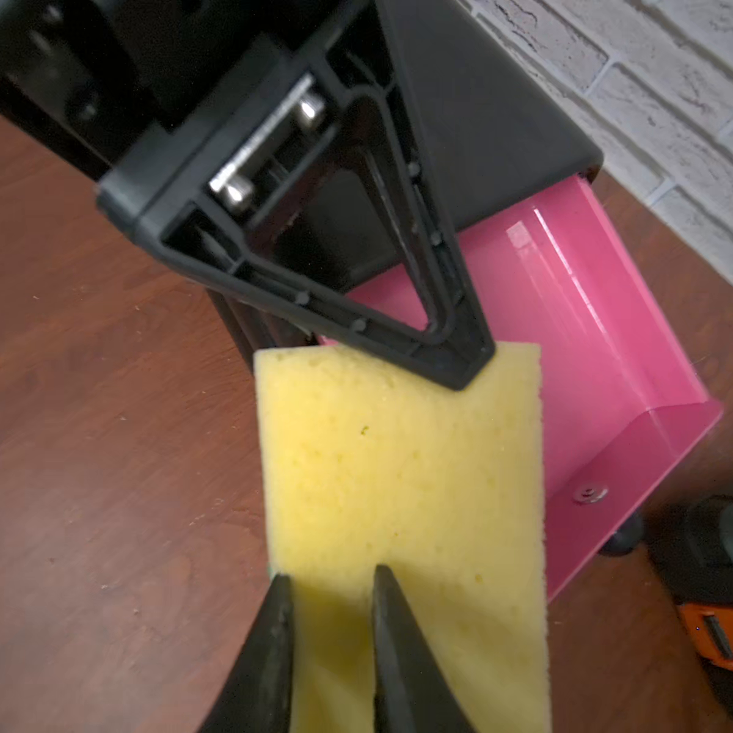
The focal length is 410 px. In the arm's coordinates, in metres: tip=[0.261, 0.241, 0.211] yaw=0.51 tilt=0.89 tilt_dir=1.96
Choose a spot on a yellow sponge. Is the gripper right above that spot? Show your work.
Yellow sponge: at (400, 464)
Going straight down, the gripper lands at: (339, 594)
Error right in the image ≈ 0.011 m
Error up in the image ≈ 0.026 m
Image right, in the arm's axes = (cos(yaw), sin(yaw)) = (cos(0.51), sin(0.51)) = (0.873, 0.488)
Image up, in the arm's axes = (-sin(yaw), cos(yaw)) = (-0.488, 0.873)
Move = error right × image right + error up × image up = 0.011 × (0.873, 0.488) + 0.026 × (-0.488, 0.873) = (-0.003, 0.028) m
New position = tip + move = (0.261, 0.241) + (-0.003, 0.028) = (0.258, 0.269) m
Length of the move = √((-0.003)² + 0.028²) = 0.028 m
Lined up (within 0.02 m)? 0.028 ≥ 0.02, so no
